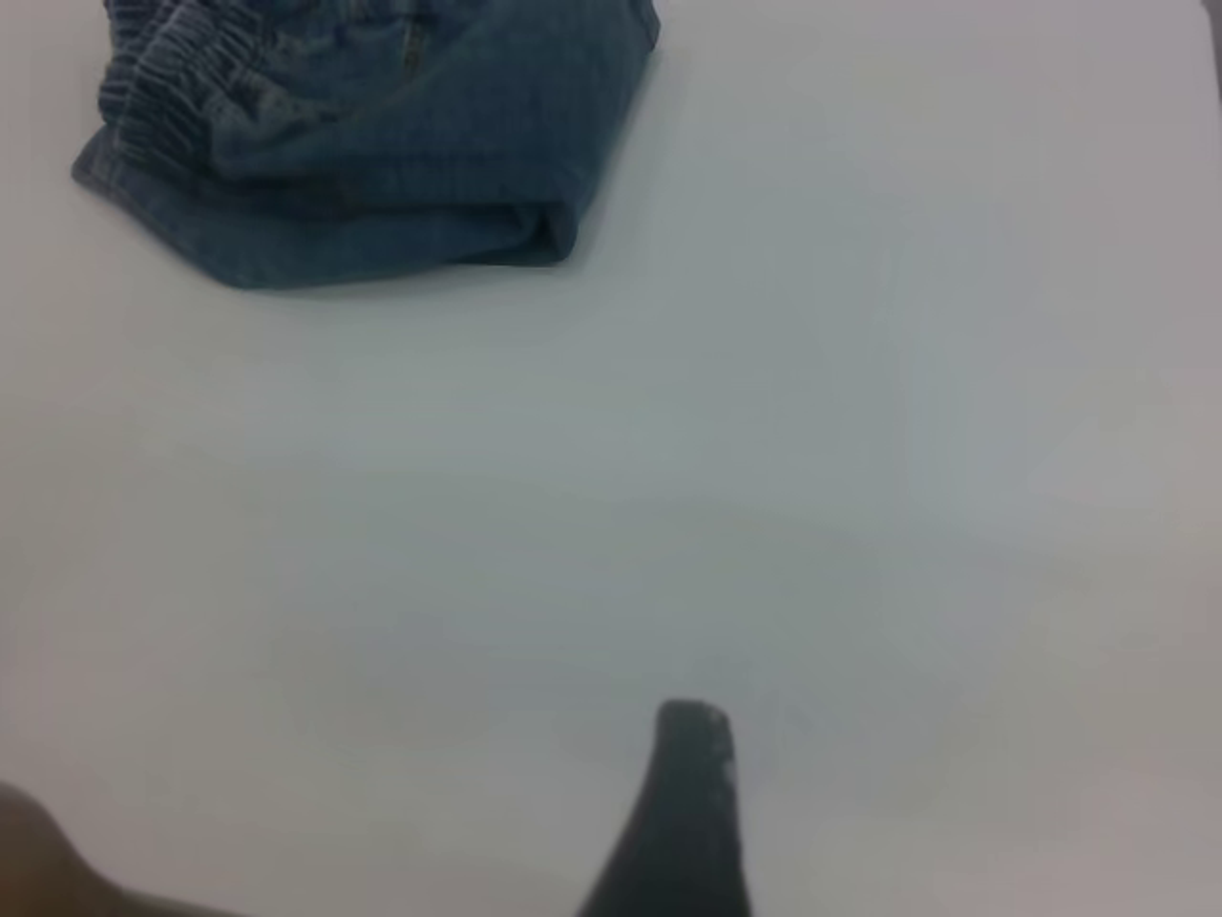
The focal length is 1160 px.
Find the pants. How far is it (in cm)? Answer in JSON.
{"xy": [373, 134], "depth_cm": 53.3}
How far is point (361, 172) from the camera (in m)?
0.540
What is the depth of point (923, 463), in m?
0.475
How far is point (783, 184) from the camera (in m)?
0.564
